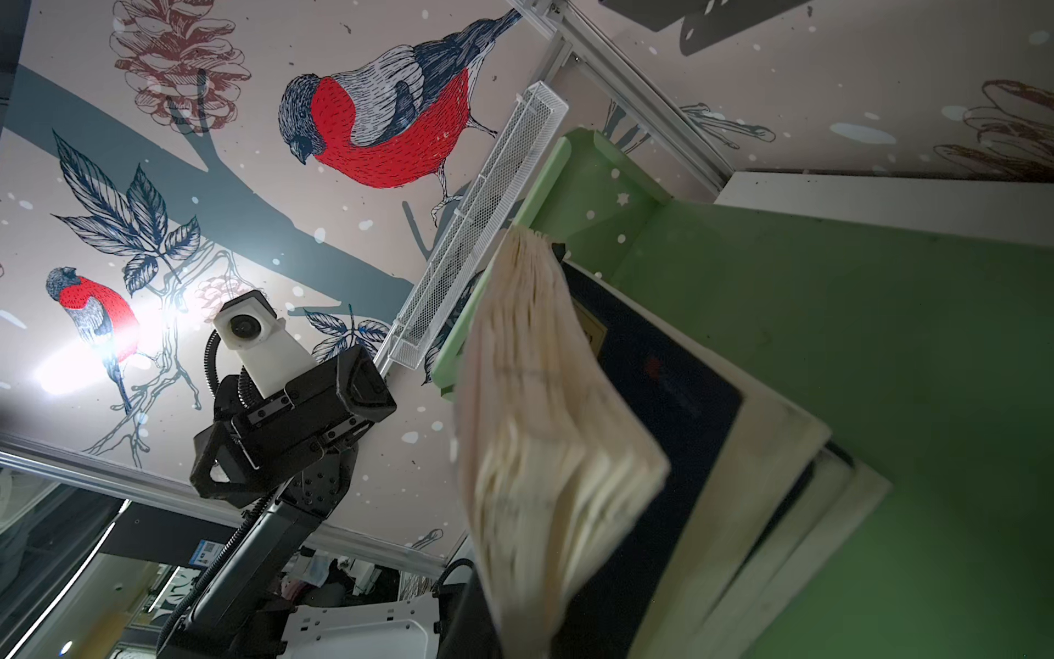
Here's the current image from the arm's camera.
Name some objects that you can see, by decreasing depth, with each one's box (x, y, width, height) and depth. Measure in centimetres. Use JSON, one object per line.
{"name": "white mesh tray", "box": [375, 82, 193, 290], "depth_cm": 56.8}
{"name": "green shelf bin", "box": [431, 129, 242, 271], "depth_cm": 25.3}

